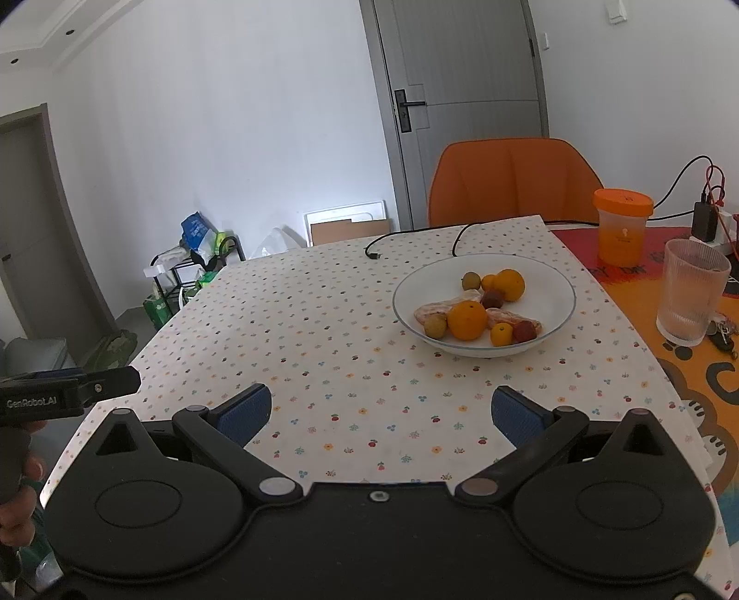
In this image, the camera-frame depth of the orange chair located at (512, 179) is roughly 80.5 centimetres.
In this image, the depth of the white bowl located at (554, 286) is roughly 37.0 centimetres.
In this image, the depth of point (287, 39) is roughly 139.1 centimetres.
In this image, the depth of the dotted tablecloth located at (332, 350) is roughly 39.3 centimetres.
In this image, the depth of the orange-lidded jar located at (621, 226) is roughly 40.8 centimetres.
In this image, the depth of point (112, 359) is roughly 185.1 centimetres.
